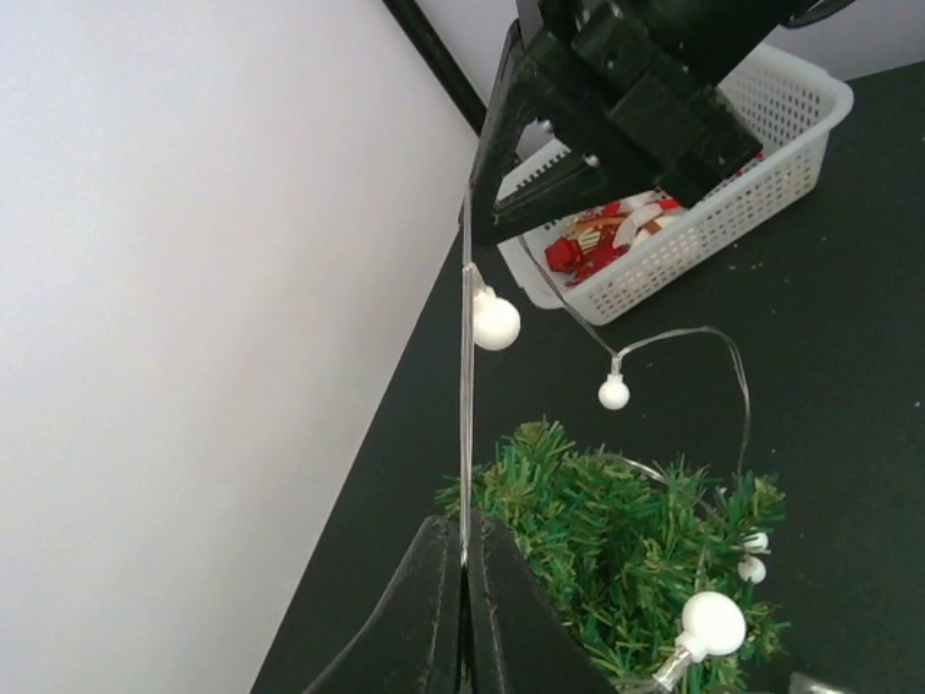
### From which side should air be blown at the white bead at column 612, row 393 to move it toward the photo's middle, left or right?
Right

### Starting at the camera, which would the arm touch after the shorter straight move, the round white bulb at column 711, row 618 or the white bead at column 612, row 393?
The round white bulb

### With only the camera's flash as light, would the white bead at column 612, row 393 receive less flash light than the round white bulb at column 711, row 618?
Yes

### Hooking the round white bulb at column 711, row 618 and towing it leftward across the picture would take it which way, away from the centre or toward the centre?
Toward the centre

